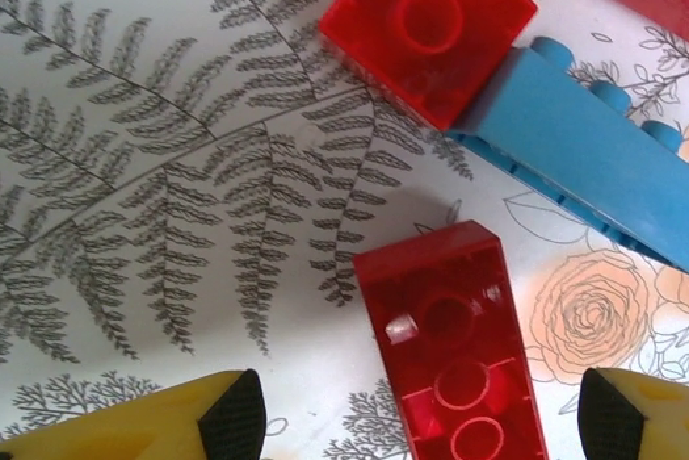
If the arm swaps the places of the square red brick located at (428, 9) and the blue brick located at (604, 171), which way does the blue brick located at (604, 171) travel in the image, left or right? left
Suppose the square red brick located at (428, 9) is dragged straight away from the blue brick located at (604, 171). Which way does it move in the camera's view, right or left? left
